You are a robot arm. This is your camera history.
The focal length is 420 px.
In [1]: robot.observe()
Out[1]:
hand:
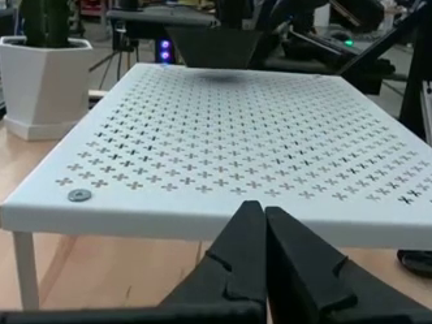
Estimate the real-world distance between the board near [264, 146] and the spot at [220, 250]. 0.182m.
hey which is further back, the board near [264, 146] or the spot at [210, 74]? The spot at [210, 74].
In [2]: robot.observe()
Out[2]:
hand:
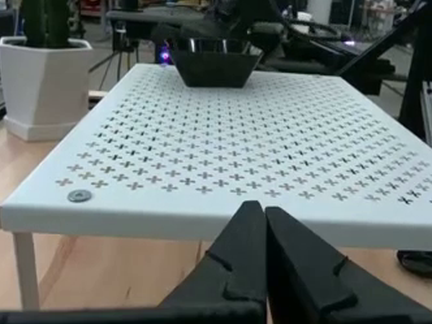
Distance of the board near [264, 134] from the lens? 0.280m.
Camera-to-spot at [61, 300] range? 0.345m.
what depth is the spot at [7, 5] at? 3.489m.
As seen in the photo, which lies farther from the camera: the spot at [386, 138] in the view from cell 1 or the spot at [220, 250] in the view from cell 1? The spot at [386, 138] in the view from cell 1.
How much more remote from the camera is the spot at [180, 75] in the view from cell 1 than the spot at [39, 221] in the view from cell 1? 0.223m.
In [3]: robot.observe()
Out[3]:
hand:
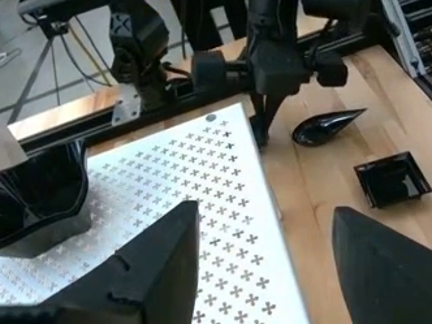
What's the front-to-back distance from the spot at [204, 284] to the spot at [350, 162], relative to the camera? 0.234m.
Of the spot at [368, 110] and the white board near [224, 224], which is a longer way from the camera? The spot at [368, 110].
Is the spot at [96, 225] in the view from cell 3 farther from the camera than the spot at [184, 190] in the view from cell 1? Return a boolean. True
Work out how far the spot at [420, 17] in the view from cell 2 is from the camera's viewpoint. 0.685m.
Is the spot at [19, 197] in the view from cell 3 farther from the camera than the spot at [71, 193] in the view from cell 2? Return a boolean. True
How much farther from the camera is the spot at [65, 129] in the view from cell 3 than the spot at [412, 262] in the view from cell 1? 0.301m.
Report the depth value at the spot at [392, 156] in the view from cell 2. 0.251m.
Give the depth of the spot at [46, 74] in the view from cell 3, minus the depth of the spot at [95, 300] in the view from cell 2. 2.753m.
